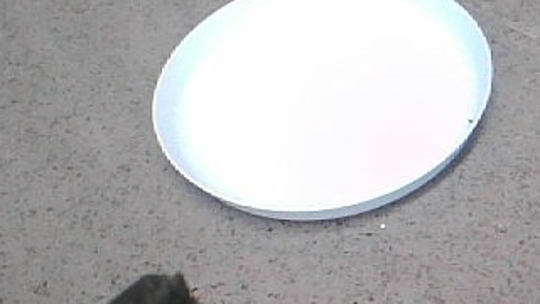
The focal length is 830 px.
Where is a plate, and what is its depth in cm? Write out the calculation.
Position in the image: (328, 92)
Edge pixels: (155, 120), (492, 72)
Size in the image = √((492 − 155)² + (120 − 72)²) = 340 px
True size ≈ 18.2 cm
Depth = focal length × true size ÷ size in the image = 830 × 18.2 ÷ 340 = 44.4 cm
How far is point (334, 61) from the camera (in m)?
0.478
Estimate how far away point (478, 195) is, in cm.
40.2
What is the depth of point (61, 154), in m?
0.456
